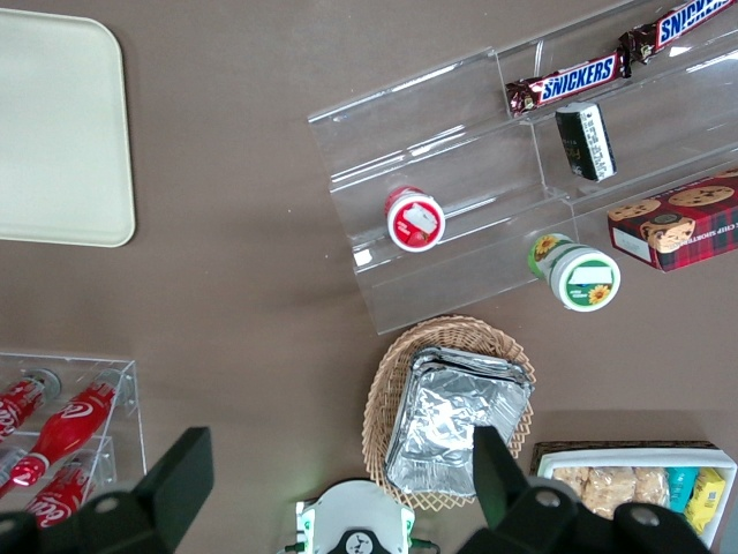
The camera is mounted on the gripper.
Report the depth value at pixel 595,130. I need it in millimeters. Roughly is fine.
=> 417
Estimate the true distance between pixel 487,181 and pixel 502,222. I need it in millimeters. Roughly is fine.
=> 54
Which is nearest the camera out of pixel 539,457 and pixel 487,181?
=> pixel 487,181
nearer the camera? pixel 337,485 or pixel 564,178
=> pixel 564,178
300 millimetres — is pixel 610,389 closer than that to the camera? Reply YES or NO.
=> NO
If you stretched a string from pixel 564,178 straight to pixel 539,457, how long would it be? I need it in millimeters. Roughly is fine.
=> 414
